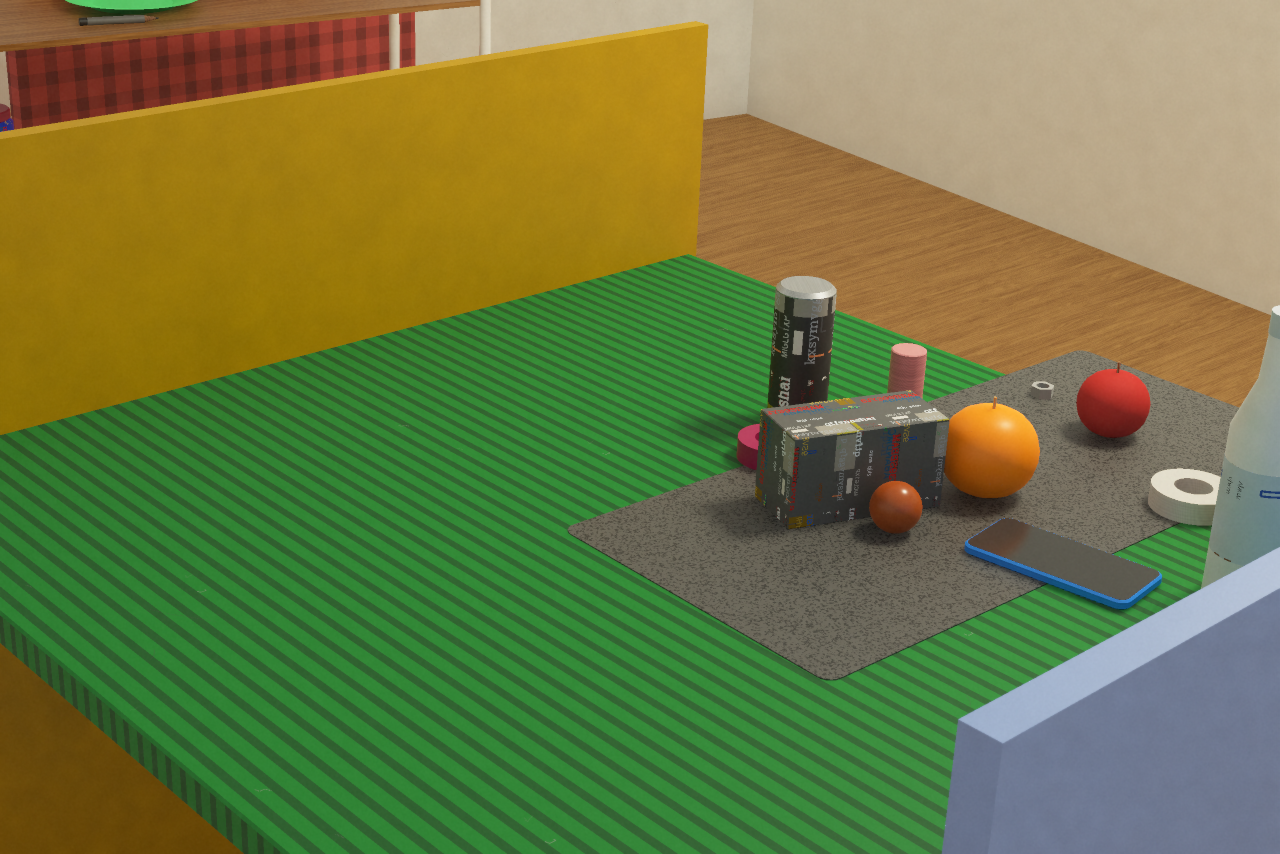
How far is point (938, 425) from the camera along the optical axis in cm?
157.6

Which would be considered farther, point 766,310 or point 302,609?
point 766,310

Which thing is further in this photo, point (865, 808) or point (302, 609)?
point (302, 609)

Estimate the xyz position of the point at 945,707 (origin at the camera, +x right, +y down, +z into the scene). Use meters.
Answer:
(0.208, 0.191, 1.326)

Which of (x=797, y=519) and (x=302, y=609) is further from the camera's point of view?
(x=797, y=519)

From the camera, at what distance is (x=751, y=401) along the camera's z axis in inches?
70.94

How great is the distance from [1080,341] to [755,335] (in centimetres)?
222.7

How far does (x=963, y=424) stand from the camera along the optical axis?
1.601m

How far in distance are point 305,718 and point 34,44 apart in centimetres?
162.4

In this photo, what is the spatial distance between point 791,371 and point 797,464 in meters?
0.187

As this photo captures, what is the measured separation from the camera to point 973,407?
1.616 metres

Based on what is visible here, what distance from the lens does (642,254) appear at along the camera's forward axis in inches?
83.98

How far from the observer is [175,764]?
1233 mm

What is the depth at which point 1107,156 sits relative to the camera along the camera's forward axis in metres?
4.527

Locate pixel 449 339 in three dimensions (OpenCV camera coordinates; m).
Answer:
(-0.187, -0.086, 1.915)

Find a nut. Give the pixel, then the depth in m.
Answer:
(1042, 390), 1.827 m

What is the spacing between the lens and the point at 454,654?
53.72 inches

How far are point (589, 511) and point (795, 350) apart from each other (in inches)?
9.94
